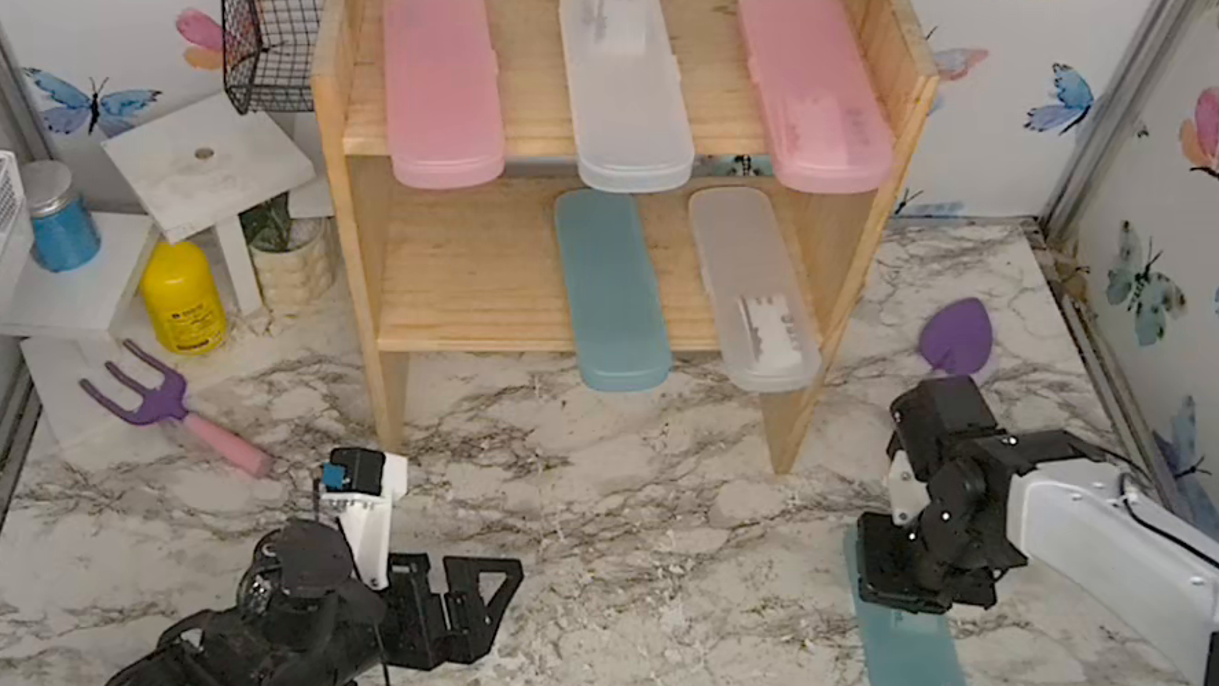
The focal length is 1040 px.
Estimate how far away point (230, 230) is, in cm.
105.4
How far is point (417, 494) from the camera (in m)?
1.009
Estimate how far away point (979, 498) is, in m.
0.659
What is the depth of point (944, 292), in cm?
118.8
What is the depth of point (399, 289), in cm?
89.6
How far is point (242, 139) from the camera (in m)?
0.982
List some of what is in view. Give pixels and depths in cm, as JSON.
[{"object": "white small stool", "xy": [204, 165], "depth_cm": 97.3}, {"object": "yellow bottle", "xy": [182, 304], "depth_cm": 103.5}, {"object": "blue glitter jar", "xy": [65, 233], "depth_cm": 95.9}, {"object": "white step block", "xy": [61, 319], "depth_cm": 96.7}, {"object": "small potted plant", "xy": [293, 257], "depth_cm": 109.1}]
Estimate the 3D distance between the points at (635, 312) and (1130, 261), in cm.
64.1
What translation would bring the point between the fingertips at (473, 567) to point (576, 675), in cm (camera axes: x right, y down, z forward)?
8.4, 12.4, 12.7
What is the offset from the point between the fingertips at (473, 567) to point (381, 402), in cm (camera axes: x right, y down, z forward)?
-8.9, -11.0, 16.0
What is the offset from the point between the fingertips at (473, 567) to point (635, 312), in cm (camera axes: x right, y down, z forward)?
13.3, -19.0, 11.1
